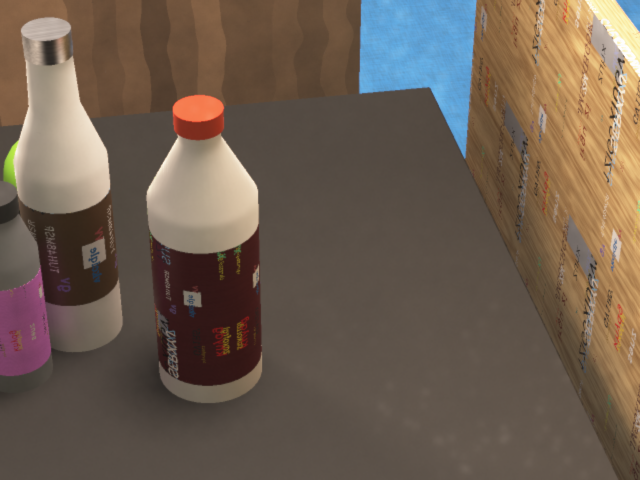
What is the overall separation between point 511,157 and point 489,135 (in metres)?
0.064

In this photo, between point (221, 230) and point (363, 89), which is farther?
point (363, 89)

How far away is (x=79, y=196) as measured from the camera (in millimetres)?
973

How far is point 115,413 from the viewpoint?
3.261ft

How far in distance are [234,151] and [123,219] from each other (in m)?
0.126

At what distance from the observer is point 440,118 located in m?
1.293

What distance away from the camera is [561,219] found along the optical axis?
1139 mm

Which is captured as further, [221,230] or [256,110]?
[256,110]

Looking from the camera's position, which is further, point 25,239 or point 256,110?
point 256,110

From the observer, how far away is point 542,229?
118.9 centimetres

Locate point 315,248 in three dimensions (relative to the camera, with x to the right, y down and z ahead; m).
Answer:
(-0.003, 0.006, 1.142)

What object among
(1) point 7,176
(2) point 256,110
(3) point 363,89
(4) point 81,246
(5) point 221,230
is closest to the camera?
(5) point 221,230

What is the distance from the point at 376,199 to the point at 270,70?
0.522m

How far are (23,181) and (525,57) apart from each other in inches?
16.55

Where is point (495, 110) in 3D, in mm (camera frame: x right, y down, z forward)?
(147, -109, 1285)

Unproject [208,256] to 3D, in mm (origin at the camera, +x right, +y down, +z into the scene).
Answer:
(-68, 10, 933)

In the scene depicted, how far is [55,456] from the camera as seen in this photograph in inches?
37.86

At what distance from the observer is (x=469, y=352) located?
1.045m

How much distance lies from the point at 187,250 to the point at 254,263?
0.051 m

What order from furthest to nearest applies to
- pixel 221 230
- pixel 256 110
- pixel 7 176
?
pixel 256 110 > pixel 7 176 > pixel 221 230

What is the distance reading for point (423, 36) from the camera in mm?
3384

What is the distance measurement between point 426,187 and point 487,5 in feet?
0.580

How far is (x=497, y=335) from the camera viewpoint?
3.478ft
